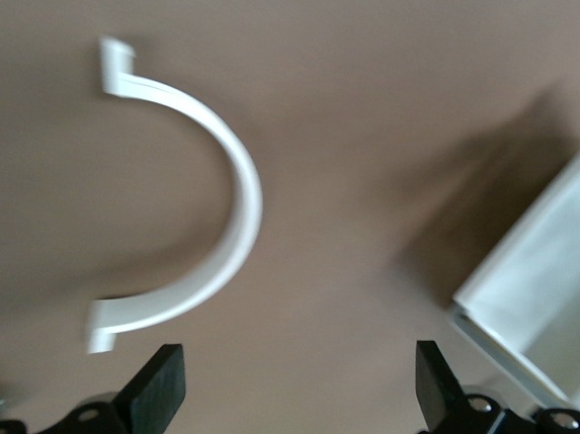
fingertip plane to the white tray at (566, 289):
26.5 cm
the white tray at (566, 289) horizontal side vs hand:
Right
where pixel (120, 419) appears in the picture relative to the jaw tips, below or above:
Below
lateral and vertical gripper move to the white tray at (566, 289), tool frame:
27.6 cm right, then 5.8 cm down
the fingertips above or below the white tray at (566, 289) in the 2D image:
Below
